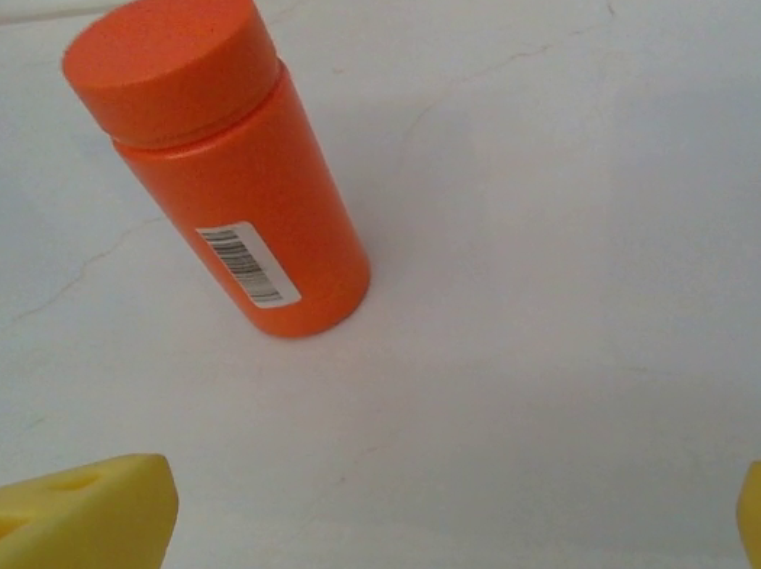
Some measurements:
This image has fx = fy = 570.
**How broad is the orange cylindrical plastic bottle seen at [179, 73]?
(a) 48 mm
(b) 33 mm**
(a) 48 mm

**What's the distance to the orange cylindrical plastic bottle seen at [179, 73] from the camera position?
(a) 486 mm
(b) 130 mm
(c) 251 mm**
(b) 130 mm

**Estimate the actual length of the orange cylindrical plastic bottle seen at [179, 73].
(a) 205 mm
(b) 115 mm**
(b) 115 mm

